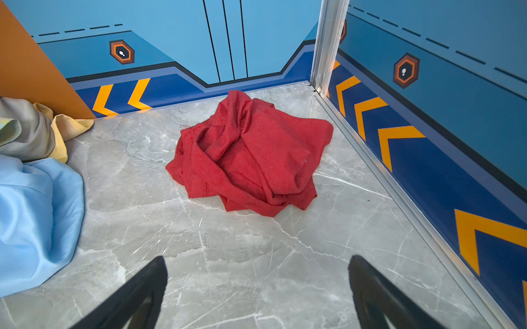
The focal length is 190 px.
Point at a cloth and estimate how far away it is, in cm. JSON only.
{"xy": [247, 156], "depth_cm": 26.0}
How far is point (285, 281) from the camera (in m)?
0.214
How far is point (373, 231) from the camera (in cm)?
24.2
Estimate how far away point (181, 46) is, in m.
0.406
